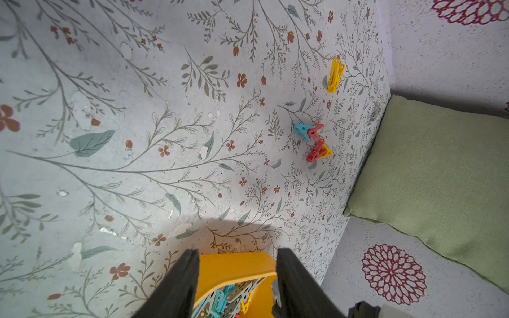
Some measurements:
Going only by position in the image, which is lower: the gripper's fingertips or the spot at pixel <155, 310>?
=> the spot at pixel <155, 310>
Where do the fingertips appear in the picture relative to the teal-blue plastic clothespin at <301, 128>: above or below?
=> below
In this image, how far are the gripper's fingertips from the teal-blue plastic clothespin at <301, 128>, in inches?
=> approx. 10 in
